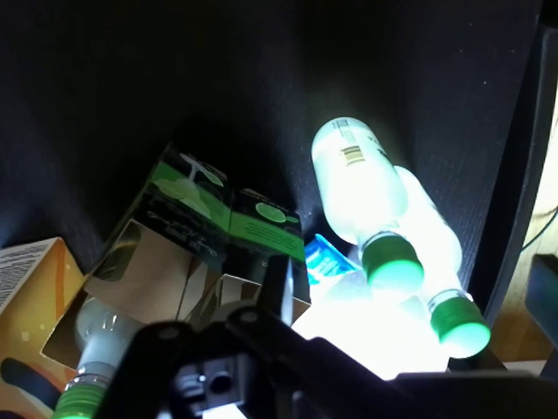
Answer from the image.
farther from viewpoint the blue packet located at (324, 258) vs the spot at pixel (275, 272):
the blue packet located at (324, 258)
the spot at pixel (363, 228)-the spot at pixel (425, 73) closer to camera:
the spot at pixel (363, 228)
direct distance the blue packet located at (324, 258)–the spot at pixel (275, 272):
0.232 meters
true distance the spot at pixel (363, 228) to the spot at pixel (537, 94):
0.223 meters
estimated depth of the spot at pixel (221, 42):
0.306 meters
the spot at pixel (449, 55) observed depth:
0.310 meters
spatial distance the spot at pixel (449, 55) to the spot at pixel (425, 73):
0.020 meters
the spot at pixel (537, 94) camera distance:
0.339 meters
